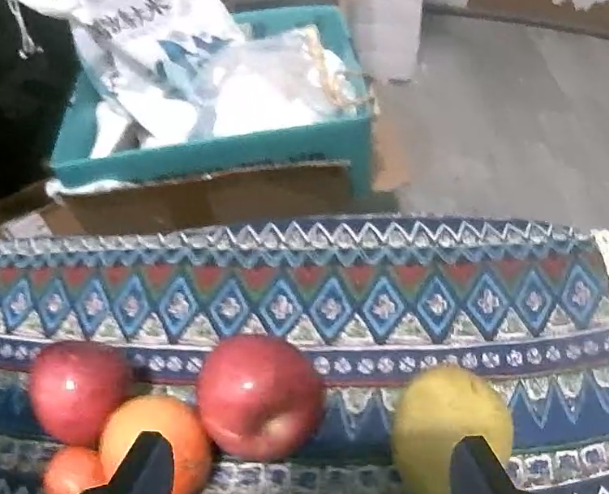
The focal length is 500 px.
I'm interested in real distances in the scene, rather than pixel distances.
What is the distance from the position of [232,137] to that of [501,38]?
119.1cm

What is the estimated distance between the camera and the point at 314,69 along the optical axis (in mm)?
466

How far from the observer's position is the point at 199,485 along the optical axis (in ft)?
0.83

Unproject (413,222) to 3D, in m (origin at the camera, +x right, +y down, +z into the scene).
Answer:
(0.079, -0.019, 0.363)

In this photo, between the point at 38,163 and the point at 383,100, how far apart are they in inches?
29.82

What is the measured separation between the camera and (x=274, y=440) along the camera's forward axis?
0.836 ft

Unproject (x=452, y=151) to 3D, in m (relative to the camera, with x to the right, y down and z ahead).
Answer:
(0.303, -0.203, 0.998)

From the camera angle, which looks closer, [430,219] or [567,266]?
[567,266]

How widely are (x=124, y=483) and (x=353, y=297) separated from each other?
26.5 cm

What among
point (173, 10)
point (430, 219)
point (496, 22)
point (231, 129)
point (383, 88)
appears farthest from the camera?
point (496, 22)

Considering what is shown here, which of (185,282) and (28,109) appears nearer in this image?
(185,282)

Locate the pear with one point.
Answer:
(453,434)

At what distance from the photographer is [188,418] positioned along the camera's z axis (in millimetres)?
256

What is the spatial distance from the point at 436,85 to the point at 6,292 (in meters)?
1.07

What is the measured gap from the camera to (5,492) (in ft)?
0.88

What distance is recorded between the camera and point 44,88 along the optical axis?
1.970 feet

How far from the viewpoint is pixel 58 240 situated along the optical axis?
0.38 m

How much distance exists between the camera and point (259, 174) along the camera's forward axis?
1.733ft
